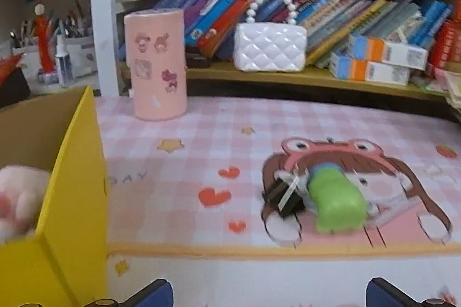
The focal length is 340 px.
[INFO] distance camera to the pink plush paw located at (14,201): 21.9 cm
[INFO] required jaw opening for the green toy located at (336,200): 4.7 cm
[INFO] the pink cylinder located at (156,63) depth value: 43.4 cm
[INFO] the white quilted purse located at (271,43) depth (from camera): 54.6 cm
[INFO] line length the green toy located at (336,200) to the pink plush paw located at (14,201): 27.8 cm
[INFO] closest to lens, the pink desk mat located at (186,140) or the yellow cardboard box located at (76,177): the yellow cardboard box
